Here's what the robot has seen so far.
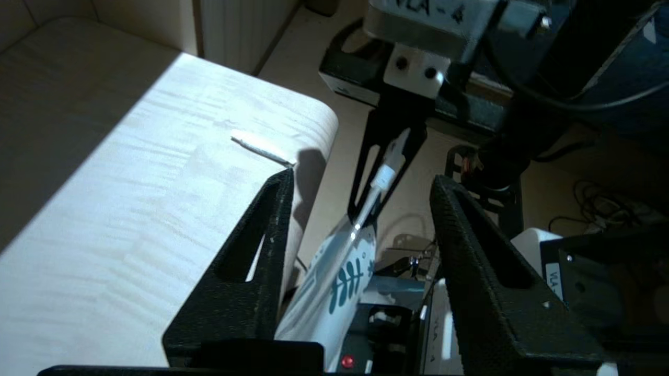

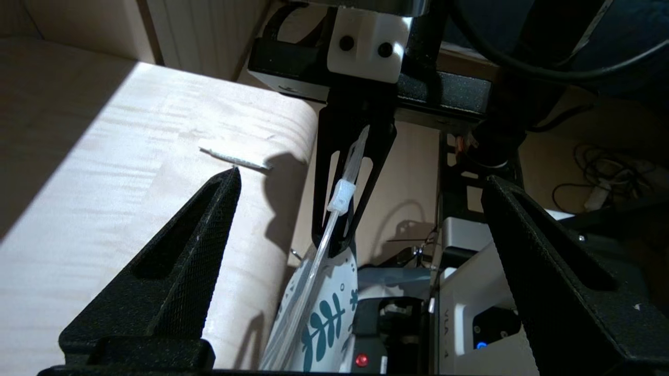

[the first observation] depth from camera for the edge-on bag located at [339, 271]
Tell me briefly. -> Its depth is about 0.203 metres.
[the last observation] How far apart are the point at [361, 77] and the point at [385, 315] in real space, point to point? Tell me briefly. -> Somewhere around 0.801 metres.
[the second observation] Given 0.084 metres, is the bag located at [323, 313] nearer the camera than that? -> No.
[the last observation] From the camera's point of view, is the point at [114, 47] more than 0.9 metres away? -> No.
